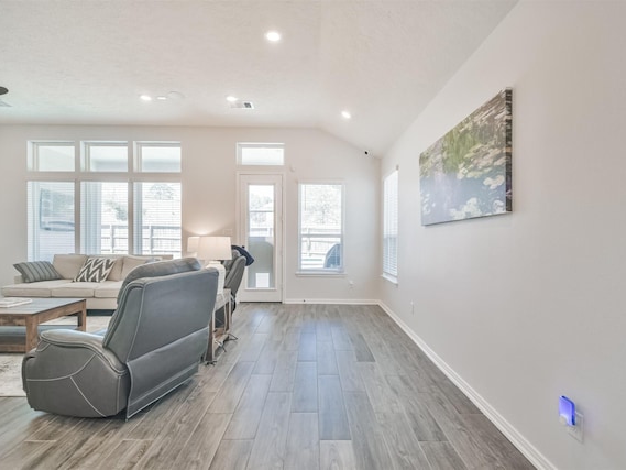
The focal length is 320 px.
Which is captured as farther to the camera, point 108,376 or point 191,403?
point 191,403

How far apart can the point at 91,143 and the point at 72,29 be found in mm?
3245

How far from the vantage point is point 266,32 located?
9.75ft

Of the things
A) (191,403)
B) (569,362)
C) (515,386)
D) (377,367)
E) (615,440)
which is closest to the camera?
(615,440)

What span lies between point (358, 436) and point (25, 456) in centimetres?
181

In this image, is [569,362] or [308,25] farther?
[308,25]

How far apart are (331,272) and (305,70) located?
322 cm

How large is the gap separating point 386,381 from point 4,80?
220 inches

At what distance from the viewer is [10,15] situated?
2790 millimetres

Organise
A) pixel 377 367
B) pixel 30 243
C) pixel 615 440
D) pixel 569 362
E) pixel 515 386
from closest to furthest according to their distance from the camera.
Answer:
pixel 615 440
pixel 569 362
pixel 515 386
pixel 377 367
pixel 30 243

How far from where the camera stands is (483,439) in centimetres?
183

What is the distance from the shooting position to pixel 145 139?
219 inches

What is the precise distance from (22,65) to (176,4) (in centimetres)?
239

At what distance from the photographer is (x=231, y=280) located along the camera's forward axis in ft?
11.7

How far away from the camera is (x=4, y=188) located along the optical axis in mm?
5530

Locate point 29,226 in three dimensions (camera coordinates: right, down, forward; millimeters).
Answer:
(-5011, -156, 5582)

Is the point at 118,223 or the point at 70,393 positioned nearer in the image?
the point at 70,393

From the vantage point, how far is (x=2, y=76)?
151 inches

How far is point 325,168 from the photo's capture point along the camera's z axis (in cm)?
557

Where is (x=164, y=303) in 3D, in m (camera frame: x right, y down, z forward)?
(-0.95, 0.44, 2.03)

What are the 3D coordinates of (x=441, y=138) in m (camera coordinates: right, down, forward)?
(1.16, -0.87, 2.85)

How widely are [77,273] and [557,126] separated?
6.15 metres

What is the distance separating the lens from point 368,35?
268 cm
